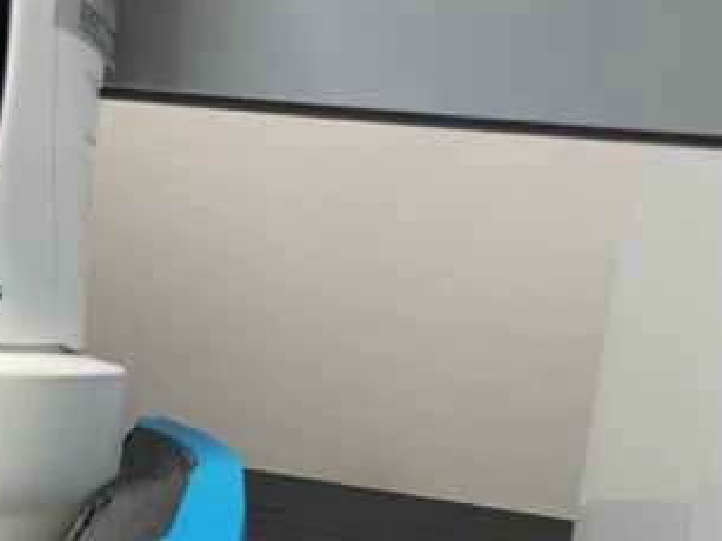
Operator: Depth order question: does the spot at pixel (276, 342) come after the spot at pixel (43, 266) going away from the camera?
(A) No (B) Yes
Robot: B
Operator: Tell me the distance from the viewpoint to the spot at pixel (673, 523).
(A) 34.6 centimetres (B) 48.6 centimetres
Robot: A
Operator: As seen in the photo, which lies farther from the camera: the spot at pixel (76, 379) or the spot at pixel (539, 19)?
(A) the spot at pixel (76, 379) (B) the spot at pixel (539, 19)
Robot: B
